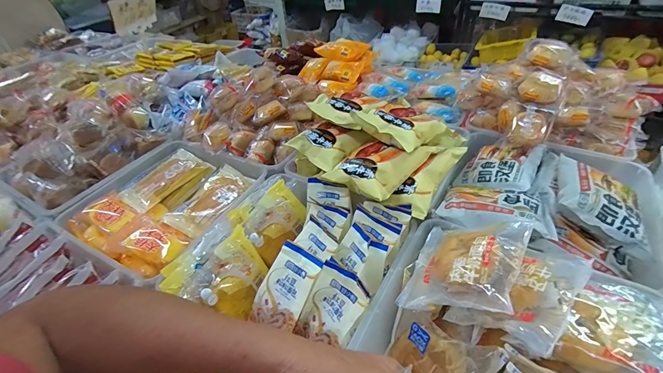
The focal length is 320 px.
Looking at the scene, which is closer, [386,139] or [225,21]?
[386,139]

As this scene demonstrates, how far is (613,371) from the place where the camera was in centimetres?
31.8

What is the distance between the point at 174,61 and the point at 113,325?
0.849 m

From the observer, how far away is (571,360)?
0.333m

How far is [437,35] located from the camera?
5.432 ft

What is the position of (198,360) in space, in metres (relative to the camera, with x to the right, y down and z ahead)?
(-0.097, 0.126, 0.231)

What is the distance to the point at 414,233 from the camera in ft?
1.532

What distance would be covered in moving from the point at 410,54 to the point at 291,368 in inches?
65.15

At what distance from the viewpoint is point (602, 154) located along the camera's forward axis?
0.547 metres

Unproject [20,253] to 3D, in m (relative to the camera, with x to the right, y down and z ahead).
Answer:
(-0.367, 0.079, 0.376)

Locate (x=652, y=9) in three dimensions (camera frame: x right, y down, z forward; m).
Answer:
(1.051, -0.579, 1.044)

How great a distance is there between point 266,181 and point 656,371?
531 mm

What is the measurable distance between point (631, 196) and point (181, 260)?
643 millimetres

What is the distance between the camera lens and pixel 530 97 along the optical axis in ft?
1.802

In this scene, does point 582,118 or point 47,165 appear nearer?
point 47,165

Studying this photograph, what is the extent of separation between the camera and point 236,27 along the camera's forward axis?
2.483 metres

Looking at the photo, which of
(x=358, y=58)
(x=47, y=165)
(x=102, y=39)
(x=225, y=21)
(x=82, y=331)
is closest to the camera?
(x=82, y=331)

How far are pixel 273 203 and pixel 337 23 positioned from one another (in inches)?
54.81

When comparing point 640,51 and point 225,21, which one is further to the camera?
point 225,21

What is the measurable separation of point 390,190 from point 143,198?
425mm

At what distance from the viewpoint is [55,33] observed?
81.9 cm

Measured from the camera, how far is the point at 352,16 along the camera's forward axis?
156.9cm

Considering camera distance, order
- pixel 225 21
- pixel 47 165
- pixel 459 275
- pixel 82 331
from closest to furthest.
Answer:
1. pixel 82 331
2. pixel 459 275
3. pixel 47 165
4. pixel 225 21
